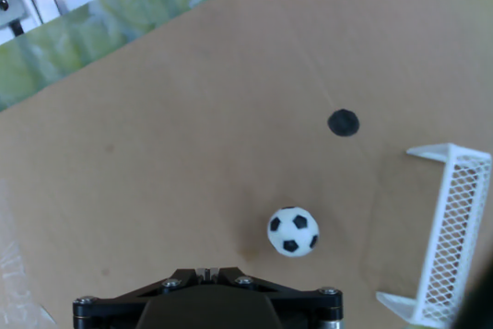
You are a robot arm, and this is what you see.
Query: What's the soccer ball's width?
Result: 3cm
